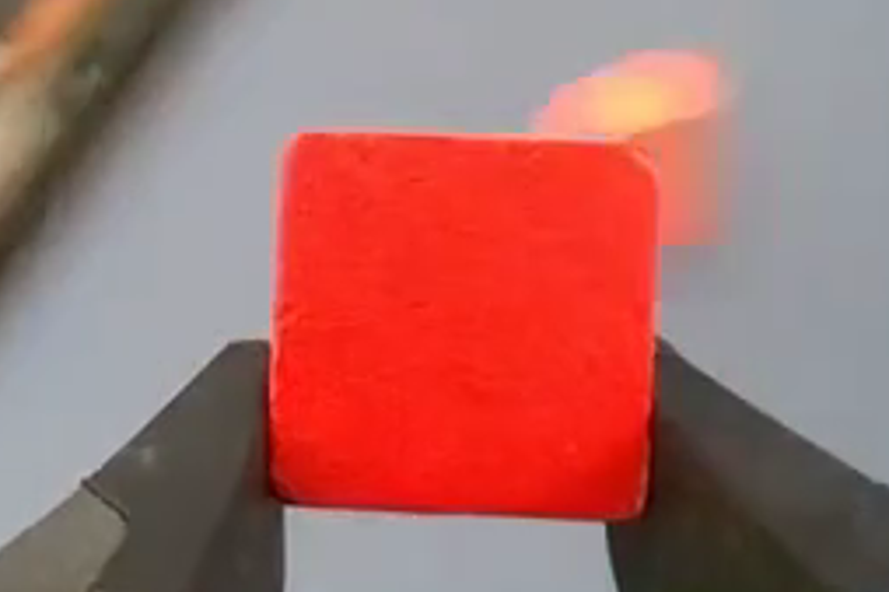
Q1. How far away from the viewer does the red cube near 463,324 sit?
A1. Around 8.7 cm.

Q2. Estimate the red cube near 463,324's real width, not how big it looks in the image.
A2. Close to 2.9 cm.

